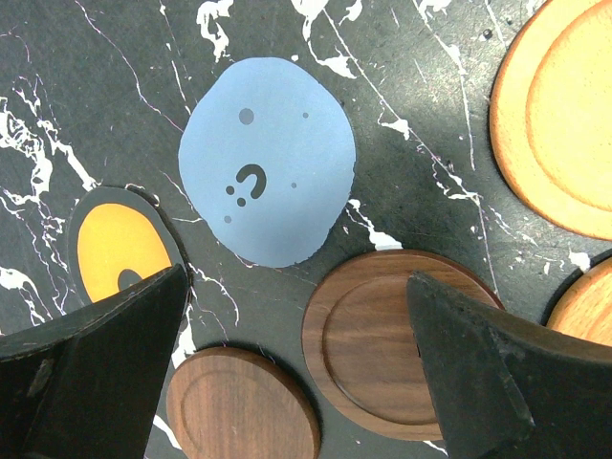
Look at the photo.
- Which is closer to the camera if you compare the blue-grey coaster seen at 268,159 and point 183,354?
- Closer: the blue-grey coaster seen at 268,159
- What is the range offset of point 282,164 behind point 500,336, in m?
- Point 282,164 is 0.079 metres farther back.
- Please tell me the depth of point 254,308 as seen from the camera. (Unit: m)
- 0.186 metres.
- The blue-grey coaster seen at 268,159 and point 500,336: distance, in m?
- Roughly 0.113 metres.
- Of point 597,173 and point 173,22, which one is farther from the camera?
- Point 173,22 is more distant.
